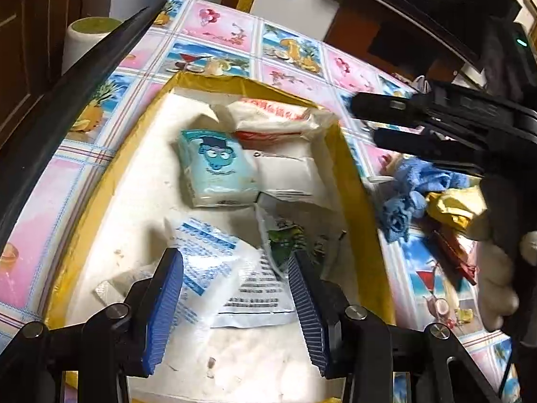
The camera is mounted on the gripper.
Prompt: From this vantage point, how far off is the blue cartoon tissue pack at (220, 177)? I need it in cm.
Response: 22.0cm or so.

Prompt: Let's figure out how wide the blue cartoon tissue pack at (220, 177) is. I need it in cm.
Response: Roughly 5.4cm.

